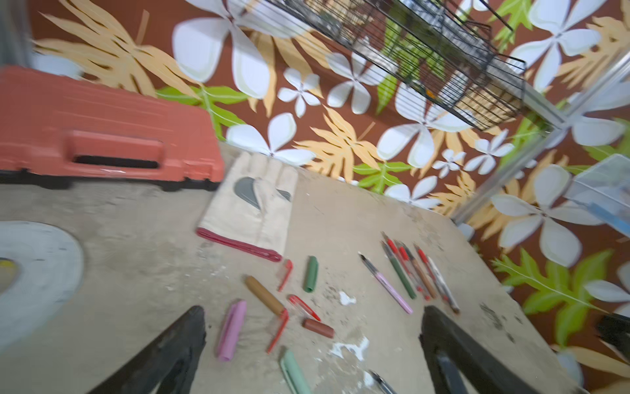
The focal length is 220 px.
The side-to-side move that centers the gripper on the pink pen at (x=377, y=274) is 12.0 cm right.
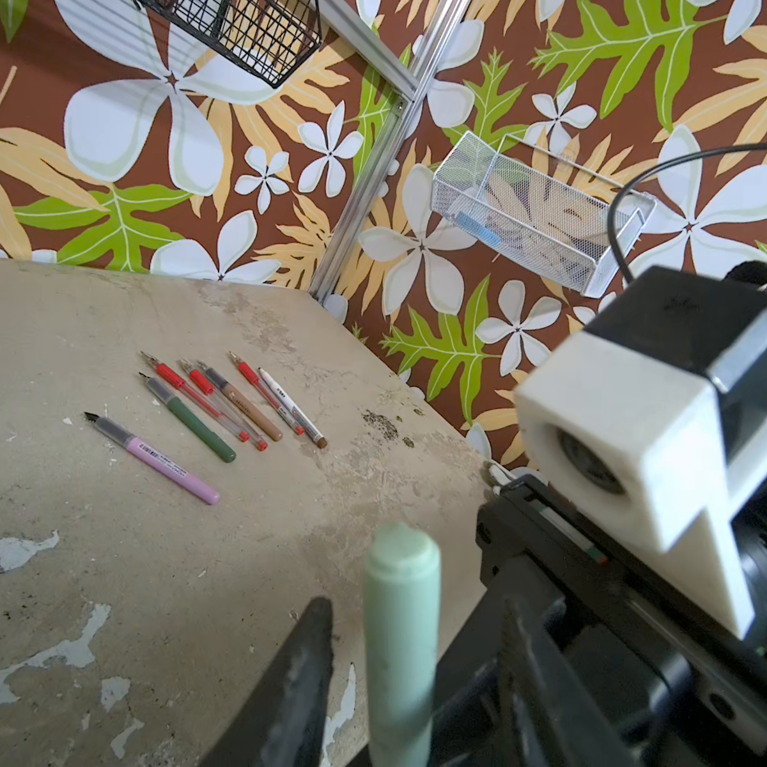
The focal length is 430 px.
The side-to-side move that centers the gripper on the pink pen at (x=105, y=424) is 24.6 cm left.
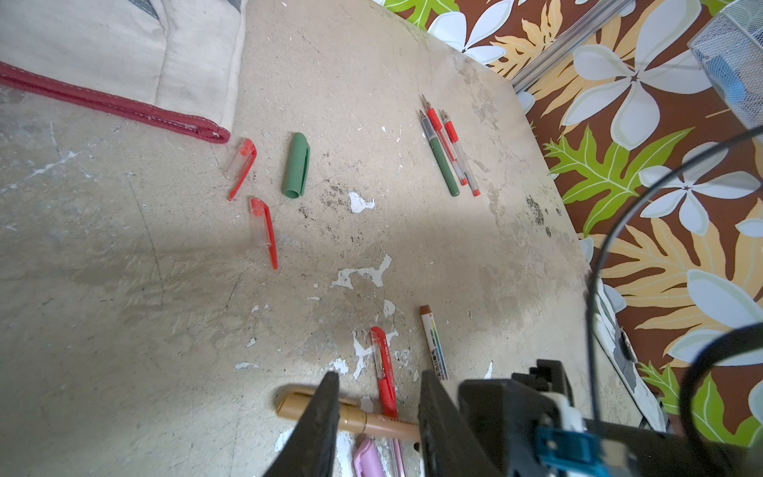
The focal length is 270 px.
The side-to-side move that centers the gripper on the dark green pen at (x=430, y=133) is 7.0 cm right.
